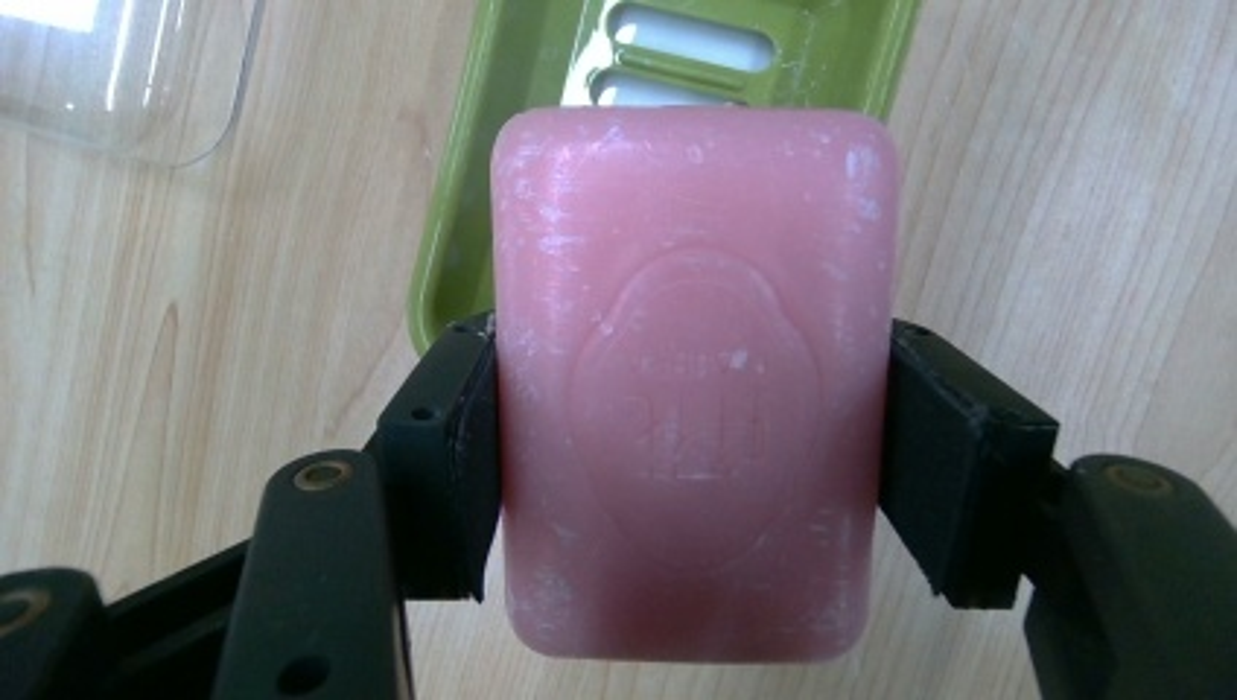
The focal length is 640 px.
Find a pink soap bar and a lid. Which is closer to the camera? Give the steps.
Pink soap bar: at (698, 220), depth ~ 7.4 cm
Lid: at (121, 68), depth ~ 18.4 cm
Depths: 7.4 < 18.4
Closer: pink soap bar
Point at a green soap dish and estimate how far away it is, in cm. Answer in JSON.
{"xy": [564, 51], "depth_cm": 15.8}
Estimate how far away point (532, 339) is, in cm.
7.9
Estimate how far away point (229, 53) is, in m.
0.18
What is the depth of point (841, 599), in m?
0.08
